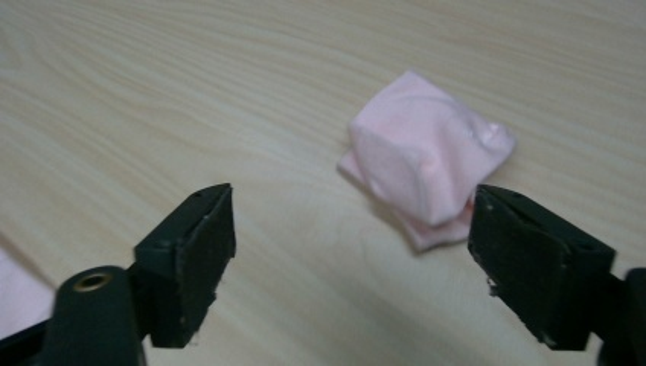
Of point (x=511, y=240) and point (x=617, y=105), the one in front from the camera's view is point (x=511, y=240).
Of point (x=145, y=22) and point (x=218, y=87), the camera is farther from point (x=145, y=22).
The direct distance between point (x=617, y=105) and point (x=511, y=240) works out to 18.5 cm.
A straight line from point (x=218, y=87) to point (x=221, y=99) would be 1.2 cm long.
